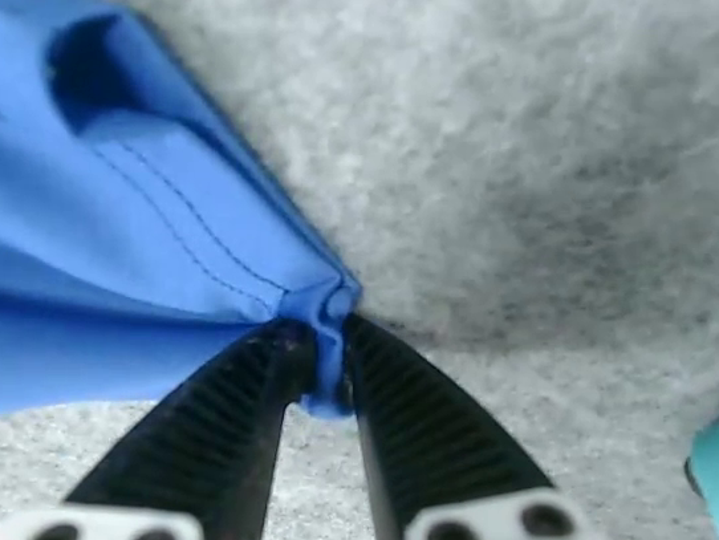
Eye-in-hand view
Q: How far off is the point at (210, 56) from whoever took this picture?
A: About 3.3 inches
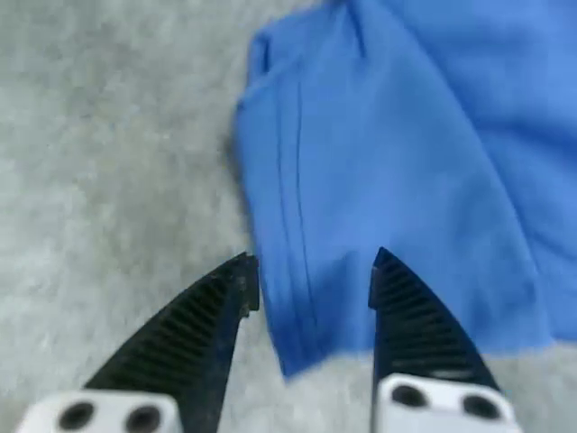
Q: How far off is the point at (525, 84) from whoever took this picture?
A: About 4.7 inches
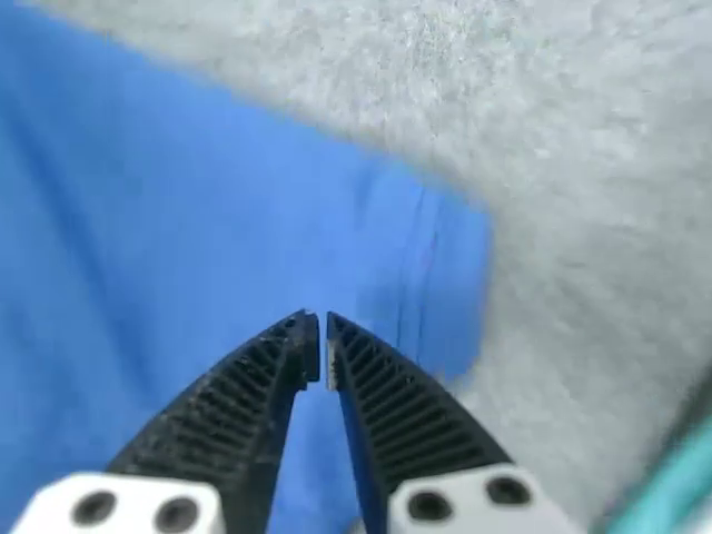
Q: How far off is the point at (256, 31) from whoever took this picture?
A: About 6.7 inches
